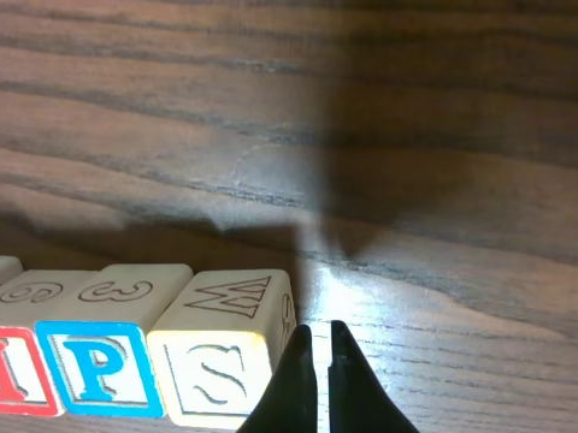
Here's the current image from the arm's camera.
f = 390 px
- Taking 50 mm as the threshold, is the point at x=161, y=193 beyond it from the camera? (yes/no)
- yes
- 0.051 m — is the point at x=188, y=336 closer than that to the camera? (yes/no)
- no
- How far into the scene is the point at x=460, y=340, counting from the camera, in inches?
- Maybe 4.4 in.
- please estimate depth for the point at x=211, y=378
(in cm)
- Maybe 9.6 cm.
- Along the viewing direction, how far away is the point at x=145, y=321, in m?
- About 0.097 m.
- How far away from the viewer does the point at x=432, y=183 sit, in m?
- I'd estimate 0.099 m.
